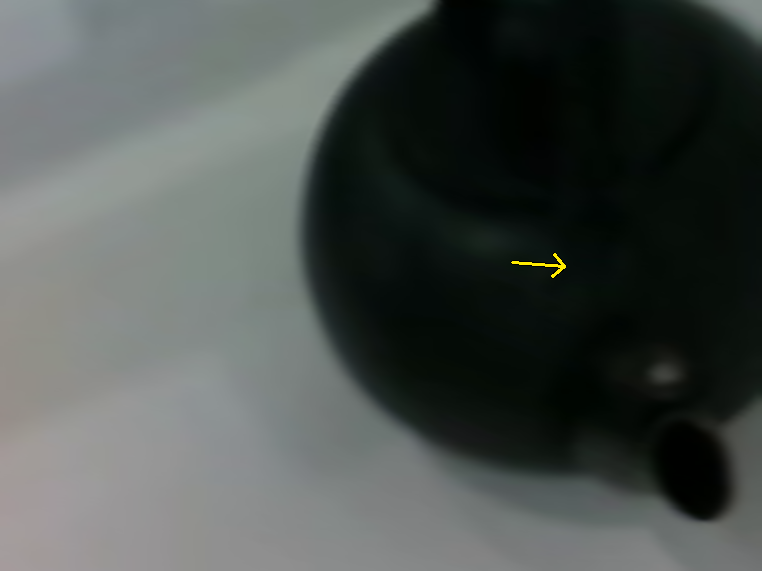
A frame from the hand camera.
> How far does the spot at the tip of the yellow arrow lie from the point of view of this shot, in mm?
252 mm.
